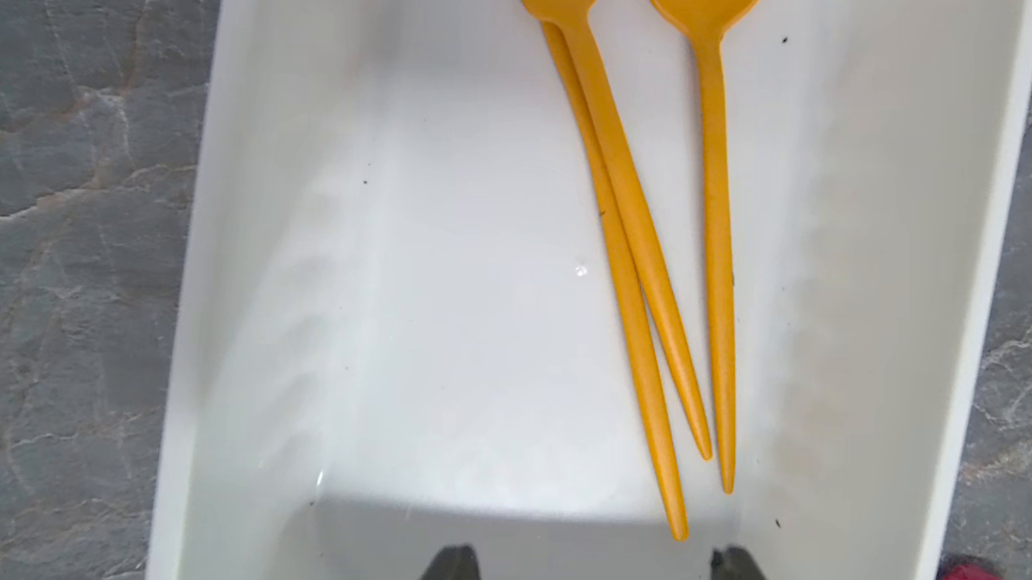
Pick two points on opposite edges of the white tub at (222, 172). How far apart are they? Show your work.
True span ≈ 16.4 cm
Edge pixels: (193, 203), (988, 312)
Span in pixels = sqrt((988 - 193)^2 + (312 - 203)^2) = 802 px
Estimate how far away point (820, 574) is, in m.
0.174
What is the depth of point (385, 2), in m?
0.175
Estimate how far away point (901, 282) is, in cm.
16.2
